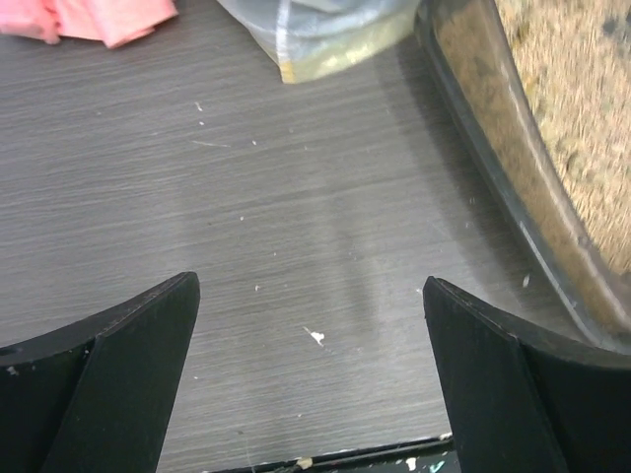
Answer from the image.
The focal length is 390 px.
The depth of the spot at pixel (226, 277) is 348 millimetres.
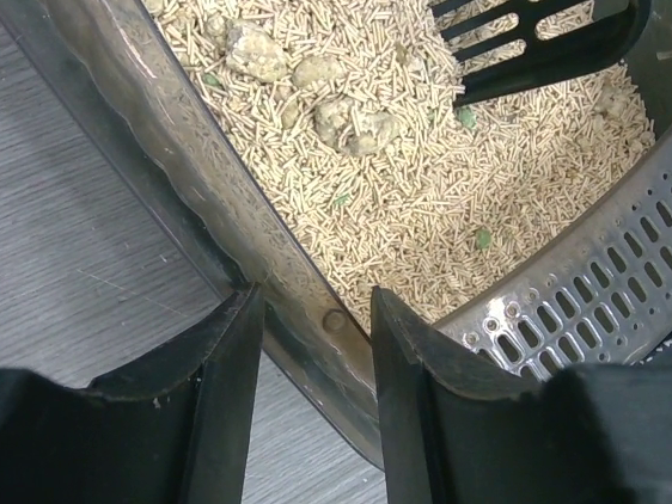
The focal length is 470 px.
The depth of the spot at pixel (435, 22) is 218 millimetres.
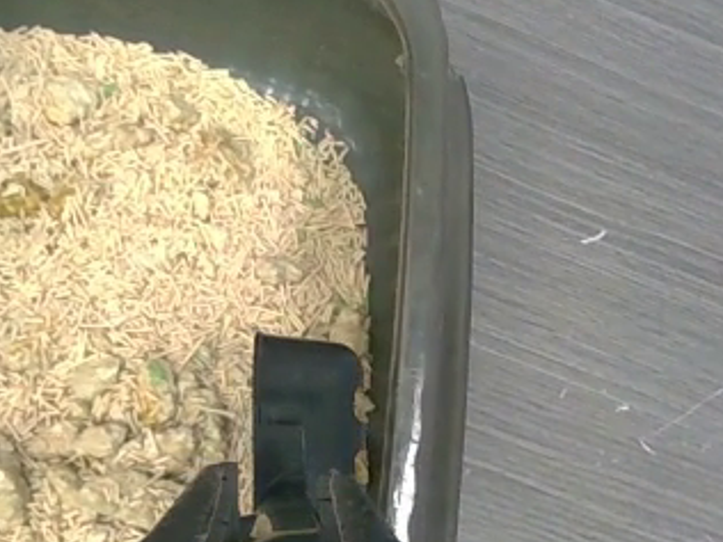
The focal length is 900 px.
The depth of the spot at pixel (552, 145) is 398 millimetres.
